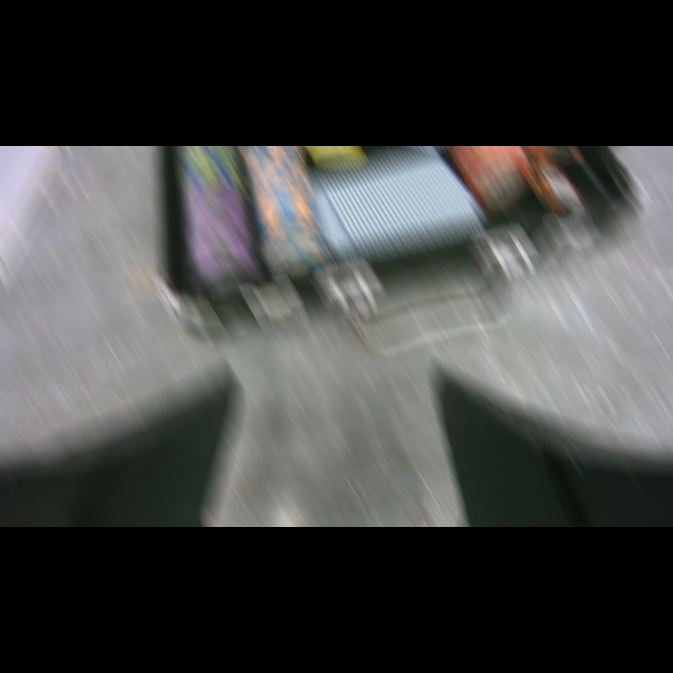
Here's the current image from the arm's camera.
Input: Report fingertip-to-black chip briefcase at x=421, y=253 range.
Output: About 3.7 in straight-line.
